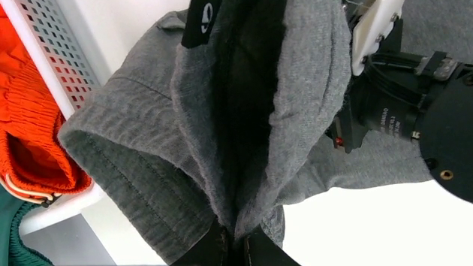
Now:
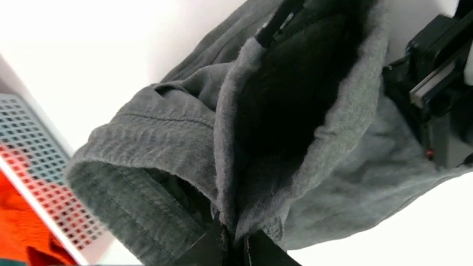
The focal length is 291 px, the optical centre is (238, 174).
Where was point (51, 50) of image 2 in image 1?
out of view
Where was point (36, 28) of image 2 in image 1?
out of view
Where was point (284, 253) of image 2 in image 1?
on the gripper
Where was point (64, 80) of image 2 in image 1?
out of view
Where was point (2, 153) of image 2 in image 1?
out of view
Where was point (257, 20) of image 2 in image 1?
out of view
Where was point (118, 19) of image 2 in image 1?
out of view
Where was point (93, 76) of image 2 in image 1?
out of view
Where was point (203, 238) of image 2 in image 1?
on the gripper
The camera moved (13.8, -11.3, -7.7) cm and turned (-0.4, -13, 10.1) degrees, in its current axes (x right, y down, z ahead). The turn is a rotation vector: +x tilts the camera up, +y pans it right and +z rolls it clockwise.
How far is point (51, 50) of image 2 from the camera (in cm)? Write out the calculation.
In image 1: out of view, so can't triangulate
Depth ≈ 37.3 cm
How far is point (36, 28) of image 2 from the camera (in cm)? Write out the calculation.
In image 1: out of view, so can't triangulate
Depth ≈ 36.6 cm
